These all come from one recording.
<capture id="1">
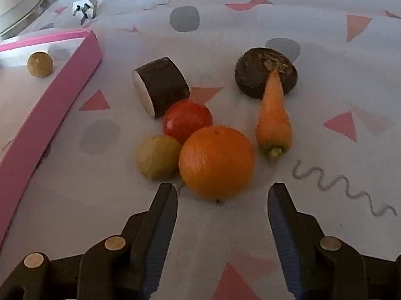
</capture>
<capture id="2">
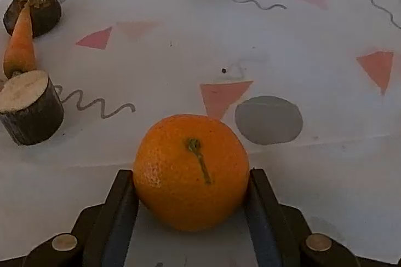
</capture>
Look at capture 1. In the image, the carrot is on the right.
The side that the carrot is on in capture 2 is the left.
